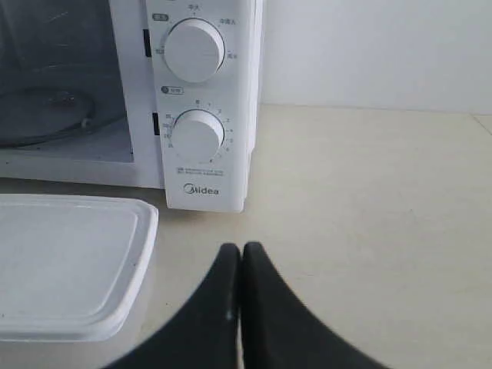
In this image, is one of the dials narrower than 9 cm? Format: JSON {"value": true}
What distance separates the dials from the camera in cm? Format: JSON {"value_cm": 32.5}
